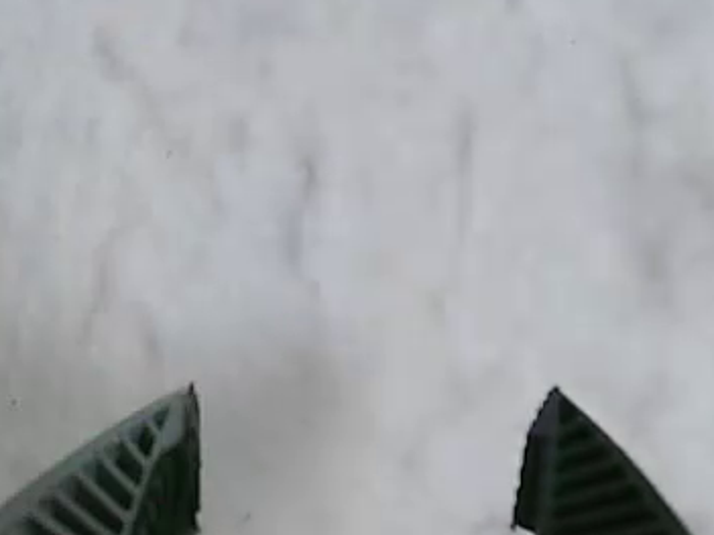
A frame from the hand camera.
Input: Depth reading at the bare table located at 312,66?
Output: Roughly 19.2cm from the viewpoint.
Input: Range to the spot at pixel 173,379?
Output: That's 17.9cm.
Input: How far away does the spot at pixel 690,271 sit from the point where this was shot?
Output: Estimated at 17.5cm.
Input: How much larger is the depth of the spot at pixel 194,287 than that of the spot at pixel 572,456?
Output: It's 7.6cm deeper.
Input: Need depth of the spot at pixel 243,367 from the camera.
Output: Roughly 17.8cm from the viewpoint.
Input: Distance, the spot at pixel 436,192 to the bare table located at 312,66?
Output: I get 3.8cm.
